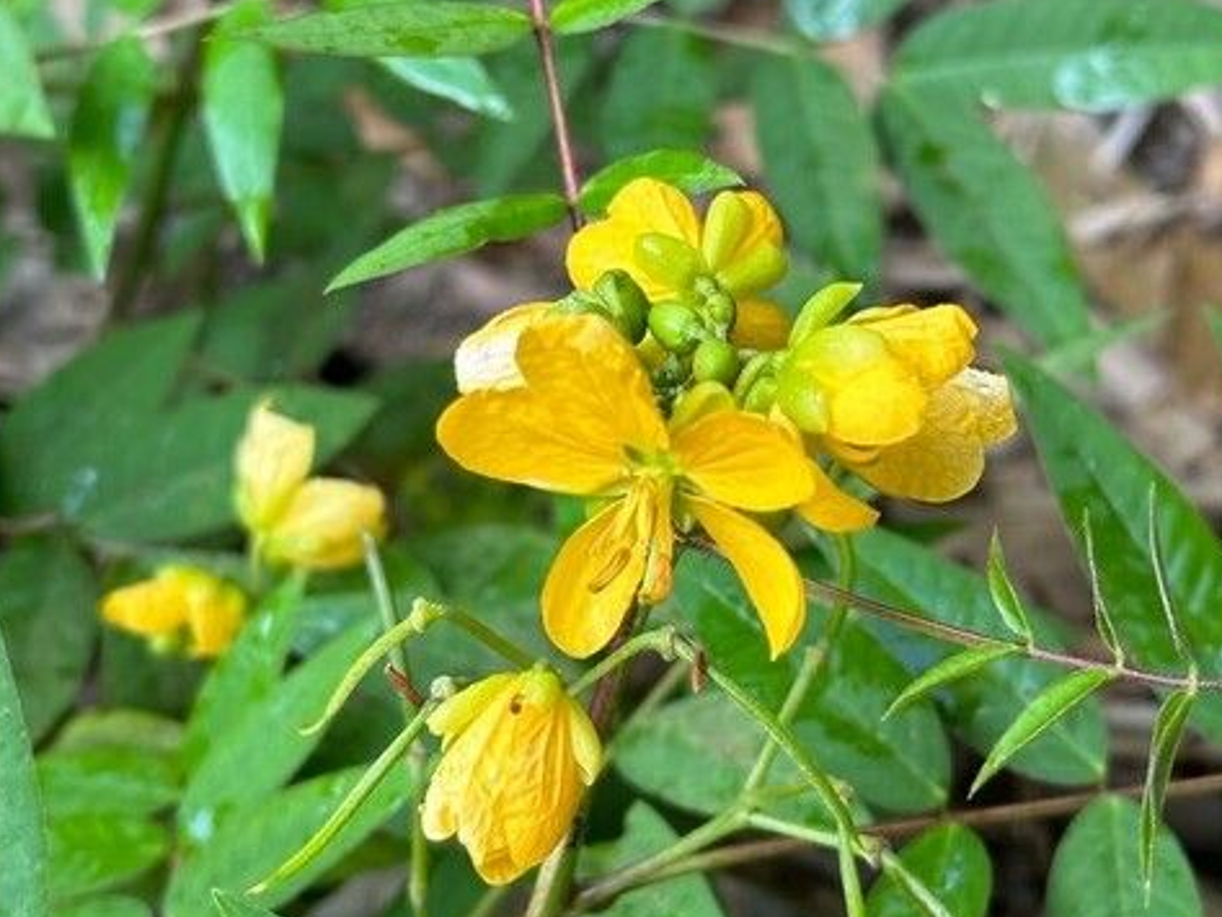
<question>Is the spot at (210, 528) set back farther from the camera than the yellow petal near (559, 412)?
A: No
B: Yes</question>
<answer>B</answer>
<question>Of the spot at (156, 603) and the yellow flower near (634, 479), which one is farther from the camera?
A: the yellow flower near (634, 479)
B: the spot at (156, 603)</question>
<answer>B</answer>
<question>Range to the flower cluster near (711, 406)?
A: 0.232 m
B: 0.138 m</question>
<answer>A</answer>
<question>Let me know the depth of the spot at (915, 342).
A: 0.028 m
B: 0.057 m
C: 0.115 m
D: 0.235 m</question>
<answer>D</answer>
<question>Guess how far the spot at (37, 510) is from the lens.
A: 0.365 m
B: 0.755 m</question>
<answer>A</answer>
